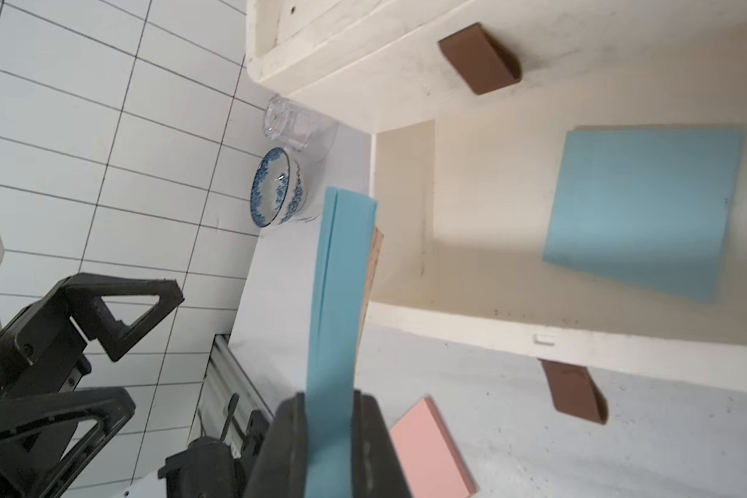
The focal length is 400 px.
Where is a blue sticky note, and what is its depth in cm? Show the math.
Pixel: (638, 228)
Opposite edges: (627, 282), (657, 129)
Apparent size = √((657 − 627)² + (282 − 129)²) = 156 px
Real size ≈ 7.7 cm
Depth = focal length × real size ÷ apparent size = 400 × 7.7 ÷ 156 = 19.7 cm
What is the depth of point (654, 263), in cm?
20.4
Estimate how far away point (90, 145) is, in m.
0.620
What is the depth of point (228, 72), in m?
0.715
